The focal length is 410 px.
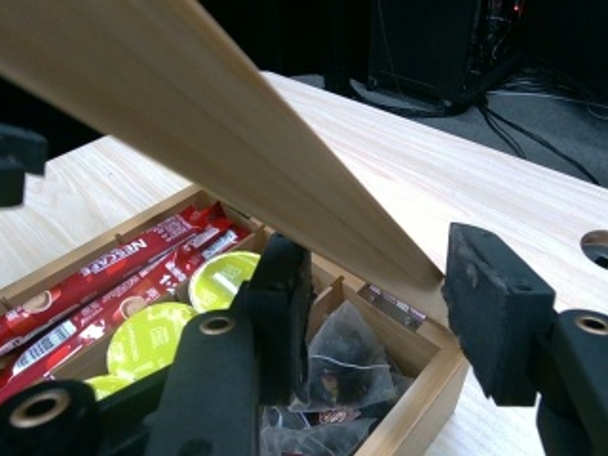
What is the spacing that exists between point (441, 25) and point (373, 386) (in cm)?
160.5

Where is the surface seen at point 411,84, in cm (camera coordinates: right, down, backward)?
(45.4, -60.4, -169.9)

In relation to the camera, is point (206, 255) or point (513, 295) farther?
point (206, 255)

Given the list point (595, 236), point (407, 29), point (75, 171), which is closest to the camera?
point (595, 236)

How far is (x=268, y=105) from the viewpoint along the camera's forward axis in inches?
2.11

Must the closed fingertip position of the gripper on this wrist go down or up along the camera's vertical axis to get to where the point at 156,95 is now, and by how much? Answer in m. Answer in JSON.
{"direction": "up", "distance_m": 0.021}

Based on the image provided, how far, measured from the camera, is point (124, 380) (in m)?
0.20

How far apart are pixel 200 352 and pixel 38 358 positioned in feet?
0.71

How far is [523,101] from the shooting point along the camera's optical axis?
177.6cm

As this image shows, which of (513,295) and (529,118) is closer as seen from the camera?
(513,295)

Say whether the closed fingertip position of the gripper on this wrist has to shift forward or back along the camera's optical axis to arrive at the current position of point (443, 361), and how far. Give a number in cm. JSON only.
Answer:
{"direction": "forward", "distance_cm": 7.9}

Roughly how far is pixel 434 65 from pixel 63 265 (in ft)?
5.36

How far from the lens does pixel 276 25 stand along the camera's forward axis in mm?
1628

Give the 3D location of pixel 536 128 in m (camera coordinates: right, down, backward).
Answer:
(0.960, -0.412, -1.611)

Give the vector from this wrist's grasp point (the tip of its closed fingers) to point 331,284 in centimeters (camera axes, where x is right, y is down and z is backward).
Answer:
(-0.4, 2.5, -12.1)

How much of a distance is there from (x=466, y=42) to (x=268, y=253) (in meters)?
1.68

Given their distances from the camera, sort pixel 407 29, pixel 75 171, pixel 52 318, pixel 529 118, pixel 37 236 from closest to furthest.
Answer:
pixel 52 318 → pixel 37 236 → pixel 75 171 → pixel 407 29 → pixel 529 118

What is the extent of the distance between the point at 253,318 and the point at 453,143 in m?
0.45

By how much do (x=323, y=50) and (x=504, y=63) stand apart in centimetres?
85.8

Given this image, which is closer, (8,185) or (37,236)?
(8,185)

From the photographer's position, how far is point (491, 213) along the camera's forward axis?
369mm

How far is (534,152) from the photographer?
4.857 ft

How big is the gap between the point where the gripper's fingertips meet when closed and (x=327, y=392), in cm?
12.0

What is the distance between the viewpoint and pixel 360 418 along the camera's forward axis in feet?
0.66

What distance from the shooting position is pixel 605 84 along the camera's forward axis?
1432 millimetres

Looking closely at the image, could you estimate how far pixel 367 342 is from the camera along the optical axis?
0.20 metres

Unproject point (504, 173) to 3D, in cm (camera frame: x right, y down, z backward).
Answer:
(20.9, -5.7, -41.2)
